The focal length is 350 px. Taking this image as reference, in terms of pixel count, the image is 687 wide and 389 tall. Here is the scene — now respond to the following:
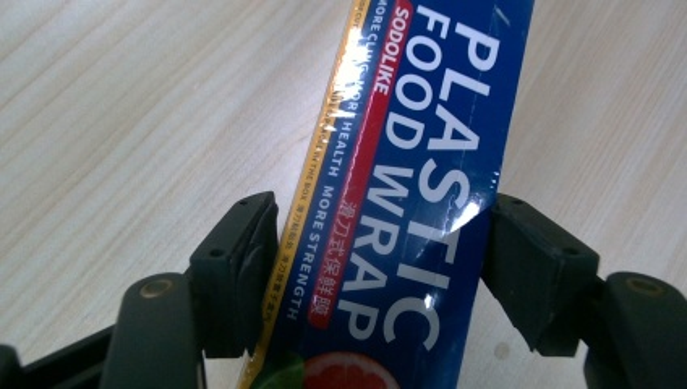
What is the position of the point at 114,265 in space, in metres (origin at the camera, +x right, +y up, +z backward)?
(-0.083, -0.025, -0.126)

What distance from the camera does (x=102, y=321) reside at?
0.402 ft

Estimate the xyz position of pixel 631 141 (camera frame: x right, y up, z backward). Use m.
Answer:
(0.130, 0.024, -0.158)

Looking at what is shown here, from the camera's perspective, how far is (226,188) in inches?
5.27

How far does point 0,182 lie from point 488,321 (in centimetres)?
18.9

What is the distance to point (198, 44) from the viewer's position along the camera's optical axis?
0.460 ft

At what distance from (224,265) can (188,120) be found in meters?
0.093

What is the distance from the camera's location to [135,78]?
135 mm

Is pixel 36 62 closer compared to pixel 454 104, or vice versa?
pixel 454 104

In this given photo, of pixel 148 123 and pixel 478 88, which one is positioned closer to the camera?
pixel 478 88

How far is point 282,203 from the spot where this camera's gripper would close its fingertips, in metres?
0.040

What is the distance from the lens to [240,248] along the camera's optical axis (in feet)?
0.223

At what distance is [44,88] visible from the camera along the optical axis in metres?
0.131

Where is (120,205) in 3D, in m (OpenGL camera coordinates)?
(-0.082, -0.004, -0.129)

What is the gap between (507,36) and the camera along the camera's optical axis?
9.6 cm

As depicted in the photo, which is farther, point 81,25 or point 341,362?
point 81,25

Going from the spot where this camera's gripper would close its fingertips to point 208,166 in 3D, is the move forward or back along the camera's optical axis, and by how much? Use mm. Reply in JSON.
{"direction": "forward", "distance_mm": 21}

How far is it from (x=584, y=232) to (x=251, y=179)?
0.462ft

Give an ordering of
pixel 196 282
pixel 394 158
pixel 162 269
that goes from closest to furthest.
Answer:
pixel 196 282 < pixel 394 158 < pixel 162 269

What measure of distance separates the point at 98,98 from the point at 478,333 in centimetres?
17.3

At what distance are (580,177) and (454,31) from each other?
10.2 cm

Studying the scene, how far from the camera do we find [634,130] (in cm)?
15.9

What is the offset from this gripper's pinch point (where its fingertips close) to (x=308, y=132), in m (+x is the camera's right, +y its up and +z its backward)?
(-0.024, 0.032, -0.027)

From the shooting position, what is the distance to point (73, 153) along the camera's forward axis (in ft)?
0.423

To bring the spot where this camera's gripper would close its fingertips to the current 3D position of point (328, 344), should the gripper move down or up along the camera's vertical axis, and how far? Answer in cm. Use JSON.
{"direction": "down", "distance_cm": 2.6}

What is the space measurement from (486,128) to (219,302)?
76mm

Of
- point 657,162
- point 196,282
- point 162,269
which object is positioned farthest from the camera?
point 657,162
